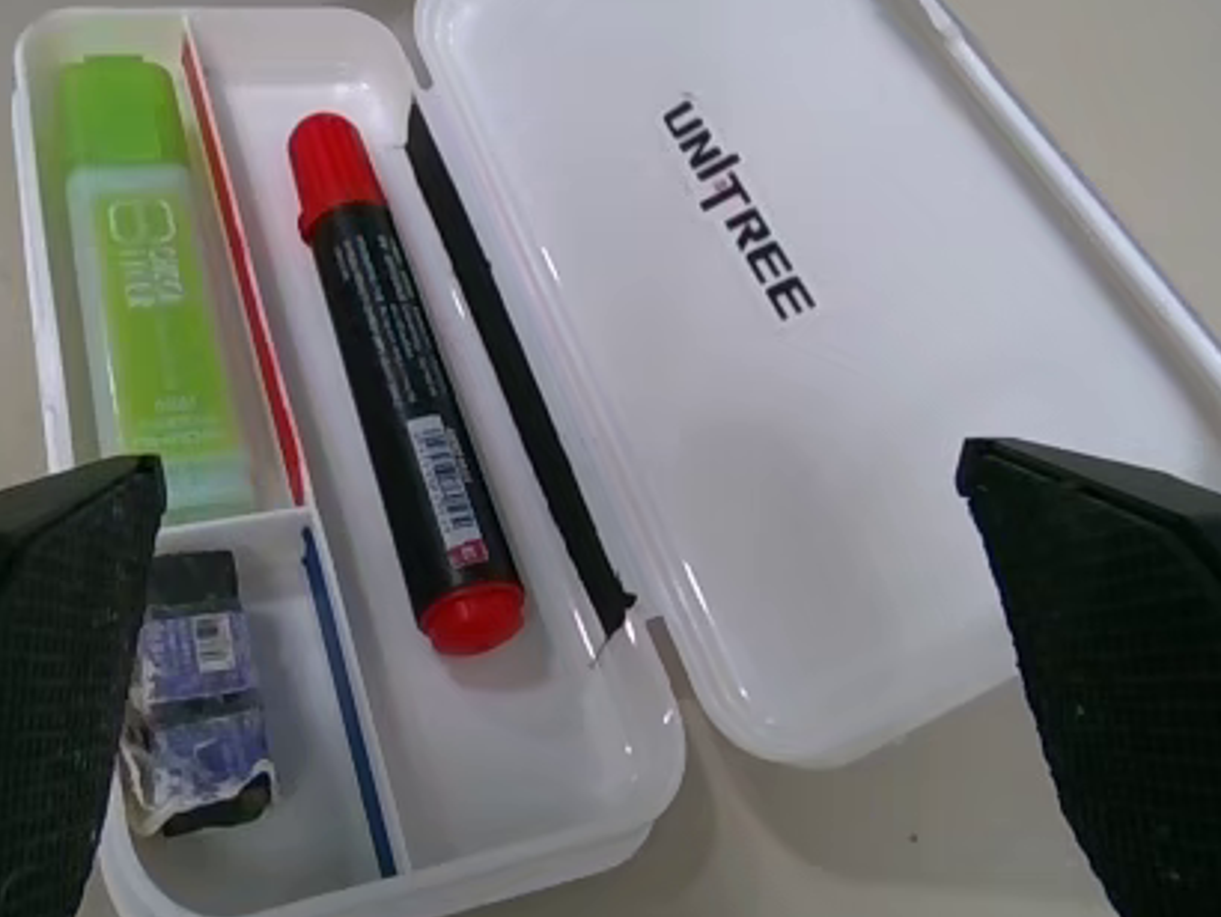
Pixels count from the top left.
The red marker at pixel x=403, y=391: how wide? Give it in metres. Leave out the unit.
0.018
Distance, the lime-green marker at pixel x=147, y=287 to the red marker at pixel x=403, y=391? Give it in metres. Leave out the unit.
0.054
